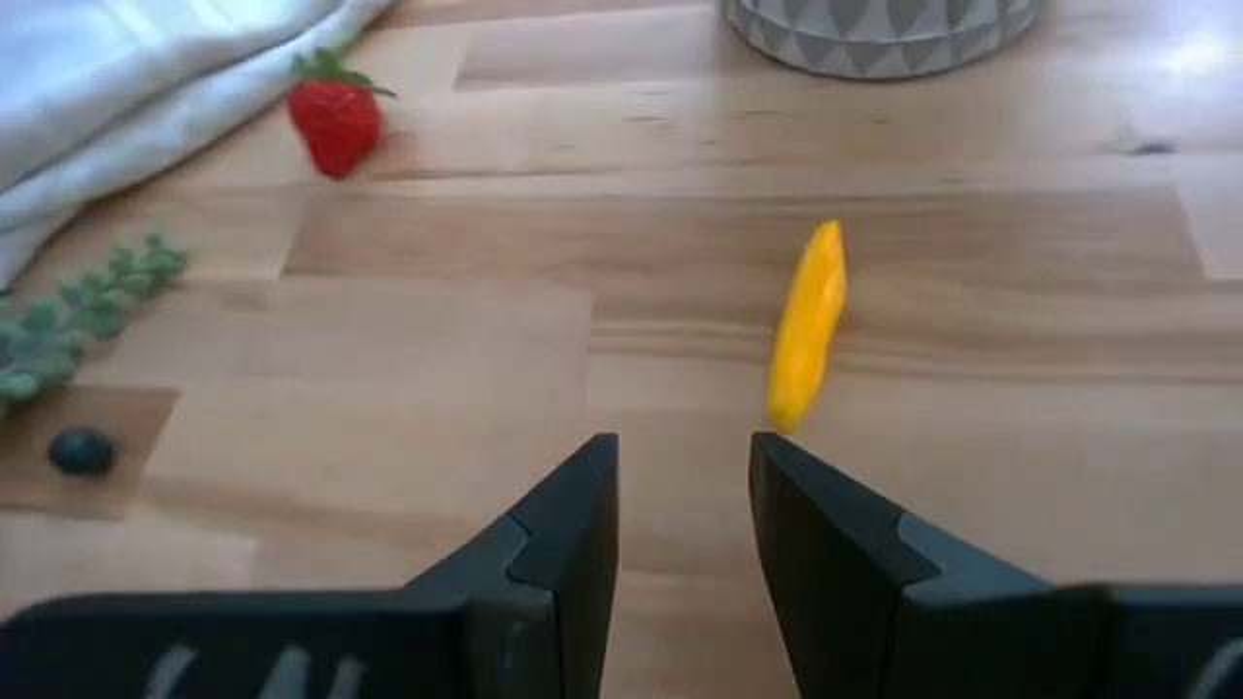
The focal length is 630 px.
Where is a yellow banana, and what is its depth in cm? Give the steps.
Position in the image: (818, 290)
Edge pixels: (781, 319), (831, 333)
Span in the image = √((831 - 781)² + (333 - 319)²) = 52 px
Real span ≈ 1.4 cm
Depth = focal length · real span / span in the image = 630 · 1.4 / 52 = 17.0 cm
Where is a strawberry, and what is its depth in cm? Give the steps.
Position in the image: (335, 109)
Edge pixels: (307, 144), (355, 73)
Span in the image = √((355 - 307)² + (144 - 73)²) = 86 px
Real span ≈ 3.2 cm
Depth = focal length · real span / span in the image = 630 · 3.2 / 86 = 23.4 cm
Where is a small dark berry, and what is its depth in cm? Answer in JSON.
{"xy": [80, 453], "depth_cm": 19.2}
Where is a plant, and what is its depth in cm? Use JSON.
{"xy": [49, 332], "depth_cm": 21.4}
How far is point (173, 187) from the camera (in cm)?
25.8
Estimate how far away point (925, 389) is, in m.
0.17
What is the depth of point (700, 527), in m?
0.16
